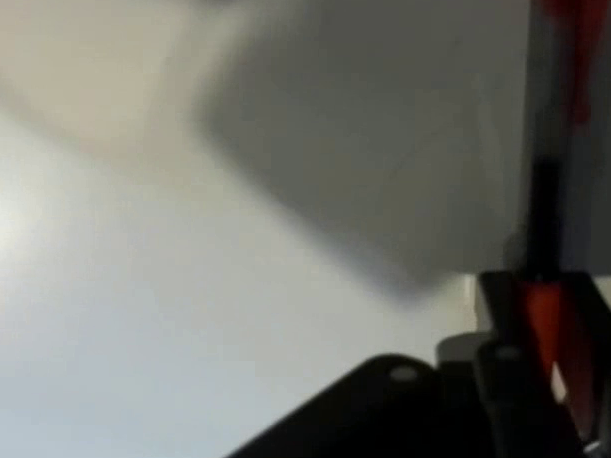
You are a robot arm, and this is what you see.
Pixel (578, 343) is at a depth of 140 millimeters.
By my estimate, the orange pen at (549, 81) is 147 millimeters from the camera.
The depth of pixel (249, 434) is 205 millimeters.
By my estimate, pixel (333, 173) is 169 millimeters from the camera.
Pixel (159, 180) has a depth from the camera of 175 millimeters.
